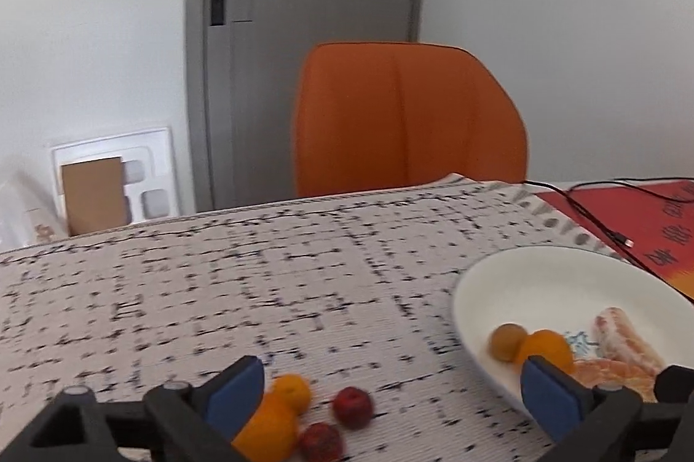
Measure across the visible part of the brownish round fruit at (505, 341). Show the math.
Real size ≈ 2.6 cm
Endpoints: (496, 359), (515, 324)
Size in pixels = √((515 − 496)² + (359 − 324)²) = 40 px
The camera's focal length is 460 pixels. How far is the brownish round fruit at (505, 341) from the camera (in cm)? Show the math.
Distance = focal length × real size / size in pixels = 460 × 2.6 / 40 = 29.9 cm
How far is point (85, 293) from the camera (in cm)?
32.3
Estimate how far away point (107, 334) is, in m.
0.29
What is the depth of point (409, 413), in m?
0.26
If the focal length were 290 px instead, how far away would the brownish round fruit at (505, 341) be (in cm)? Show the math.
Distance = focal length × real size / size in pixels = 290 × 2.6 / 40 = 18.9 cm
